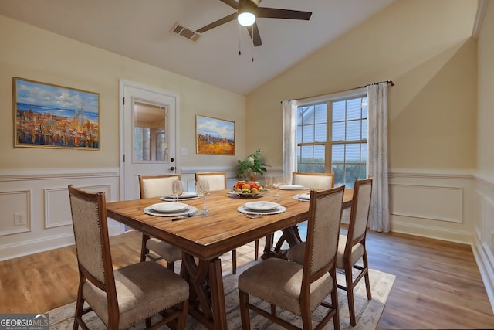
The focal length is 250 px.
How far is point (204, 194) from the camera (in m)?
1.619
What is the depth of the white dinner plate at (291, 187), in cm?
250.8
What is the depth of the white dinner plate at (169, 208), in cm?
152.9
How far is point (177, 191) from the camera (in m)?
1.696
